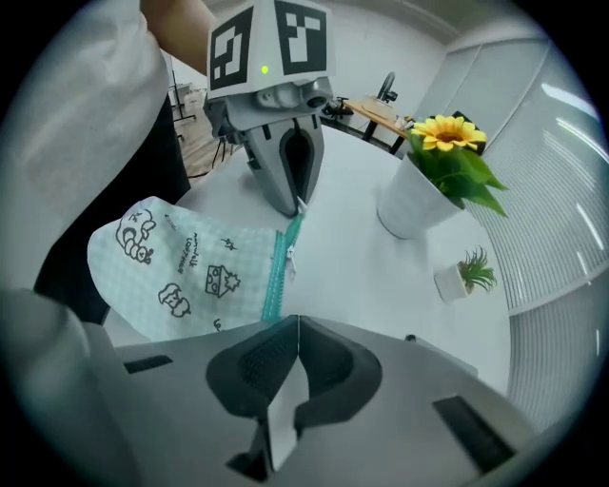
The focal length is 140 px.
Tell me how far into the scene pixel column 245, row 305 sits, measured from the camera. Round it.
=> Looks like 0.10 meters.
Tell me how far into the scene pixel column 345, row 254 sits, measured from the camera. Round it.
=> Looks like 0.17 meters.
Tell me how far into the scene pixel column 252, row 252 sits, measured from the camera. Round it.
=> Looks like 0.12 meters.
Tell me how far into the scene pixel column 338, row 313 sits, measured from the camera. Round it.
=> Looks like 0.13 meters.
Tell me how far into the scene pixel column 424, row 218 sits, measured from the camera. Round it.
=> Looks like 0.15 meters.
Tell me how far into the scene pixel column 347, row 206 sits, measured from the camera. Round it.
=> Looks like 0.21 meters.
